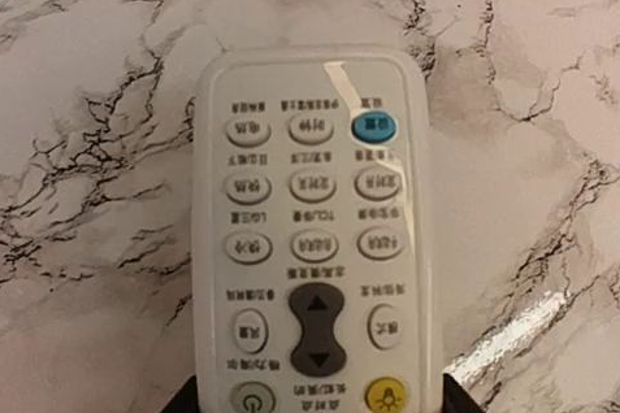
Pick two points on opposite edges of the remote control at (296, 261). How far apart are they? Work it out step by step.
Actual size ≈ 4.5 cm
Endpoints: (194, 264), (430, 258)
Size in pixels = sqrt((430 - 194)^2 + (264 - 258)^2) = 236 px
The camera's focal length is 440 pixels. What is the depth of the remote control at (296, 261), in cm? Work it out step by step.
Distance from the camera = focal length * actual size / size in pixels = 440 * 4.5 / 236 = 8.4 cm
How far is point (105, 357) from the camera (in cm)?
11.6
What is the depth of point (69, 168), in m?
0.131
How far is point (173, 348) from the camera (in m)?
0.120
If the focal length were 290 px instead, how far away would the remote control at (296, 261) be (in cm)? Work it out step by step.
Distance from the camera = focal length * actual size / size in pixels = 290 * 4.5 / 236 = 5.5 cm
